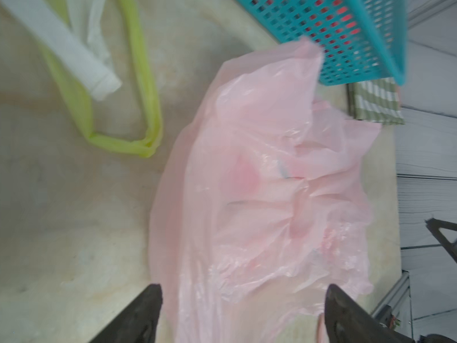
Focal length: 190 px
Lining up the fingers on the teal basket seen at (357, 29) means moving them 121 mm right and 127 mm up.
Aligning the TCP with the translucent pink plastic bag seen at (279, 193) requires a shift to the right.
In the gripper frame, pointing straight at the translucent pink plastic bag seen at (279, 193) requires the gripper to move down.
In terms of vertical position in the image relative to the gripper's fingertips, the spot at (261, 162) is further up.
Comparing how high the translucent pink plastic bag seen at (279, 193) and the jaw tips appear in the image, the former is higher.
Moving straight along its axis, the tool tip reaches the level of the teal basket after 172 mm.
